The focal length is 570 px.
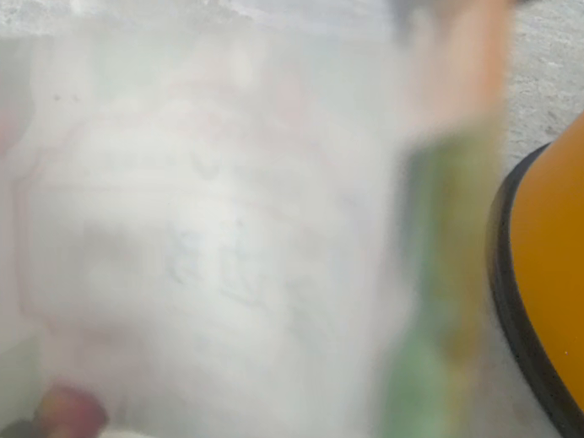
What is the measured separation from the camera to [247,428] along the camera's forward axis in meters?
0.210

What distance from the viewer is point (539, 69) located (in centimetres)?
44.7

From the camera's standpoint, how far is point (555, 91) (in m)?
0.438

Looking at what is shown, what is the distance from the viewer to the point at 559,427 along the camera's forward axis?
32.0 centimetres

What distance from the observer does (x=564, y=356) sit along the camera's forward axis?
0.287m
